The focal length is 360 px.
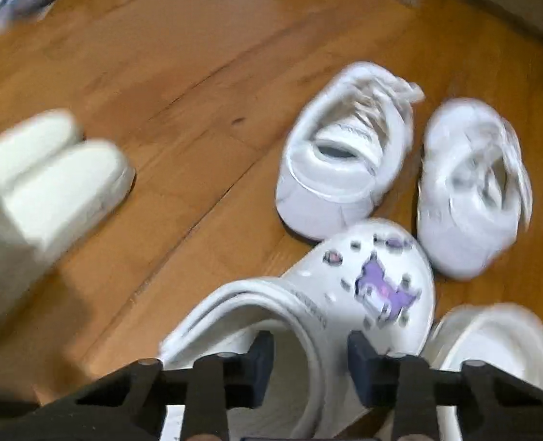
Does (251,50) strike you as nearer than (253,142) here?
No

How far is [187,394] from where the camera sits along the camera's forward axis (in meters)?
0.073

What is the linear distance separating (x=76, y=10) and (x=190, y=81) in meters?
0.494

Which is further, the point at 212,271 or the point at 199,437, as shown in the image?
the point at 212,271

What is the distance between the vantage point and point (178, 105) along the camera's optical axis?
0.414m

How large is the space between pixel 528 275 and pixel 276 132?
0.309 m

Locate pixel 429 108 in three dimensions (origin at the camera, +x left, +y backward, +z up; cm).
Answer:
(-21.5, -45.4, 16.0)

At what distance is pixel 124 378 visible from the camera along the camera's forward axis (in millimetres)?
79

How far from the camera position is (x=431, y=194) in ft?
0.904

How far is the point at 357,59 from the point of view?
514 millimetres

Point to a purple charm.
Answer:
(374,277)

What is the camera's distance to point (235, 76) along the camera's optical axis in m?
0.459

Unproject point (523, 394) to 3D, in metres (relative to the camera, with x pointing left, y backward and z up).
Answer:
(-0.057, -0.061, -0.039)

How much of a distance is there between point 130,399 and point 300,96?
1.384ft

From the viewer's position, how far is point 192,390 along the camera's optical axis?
0.075 metres

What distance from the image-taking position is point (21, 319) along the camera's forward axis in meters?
0.248

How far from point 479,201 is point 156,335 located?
0.866 ft

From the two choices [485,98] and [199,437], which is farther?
[485,98]
